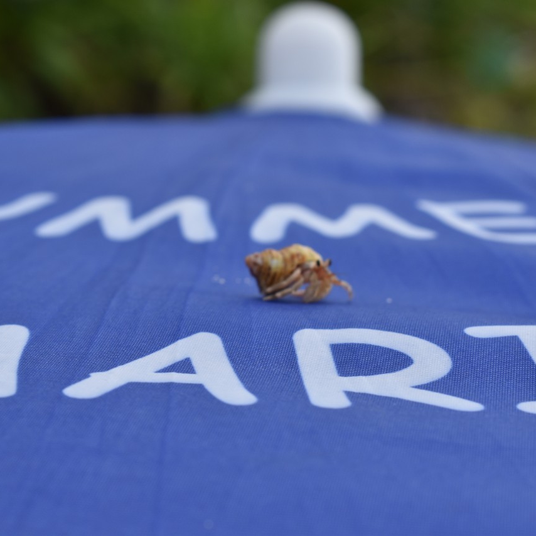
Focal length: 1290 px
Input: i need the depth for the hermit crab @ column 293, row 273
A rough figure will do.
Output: 30cm
